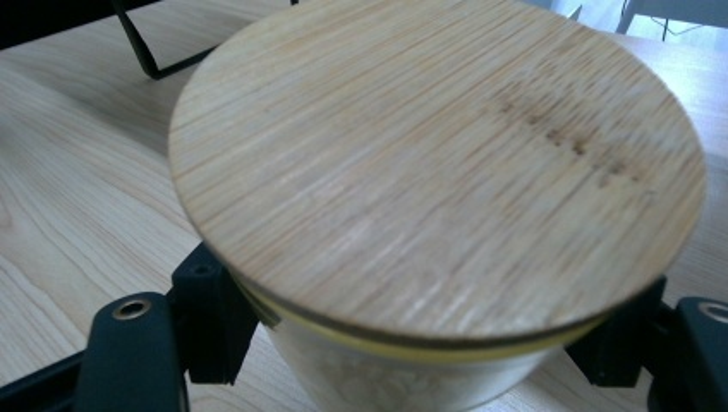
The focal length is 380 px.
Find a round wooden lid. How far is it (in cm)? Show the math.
Location: (435, 155)
Edge pixels: (172, 173), (703, 173)
Apparent span = 703 - 172 = 531 px
True span: about 8.0 cm
Distance = focal length * true span / apparent span = 380 * 8.0 / 531 = 5.7 cm
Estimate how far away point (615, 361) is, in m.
0.071
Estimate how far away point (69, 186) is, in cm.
19.8
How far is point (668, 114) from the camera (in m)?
0.063
